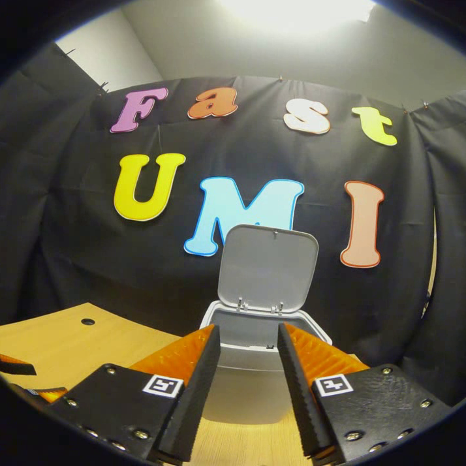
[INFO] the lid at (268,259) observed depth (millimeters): 405
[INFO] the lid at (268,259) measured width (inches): 7
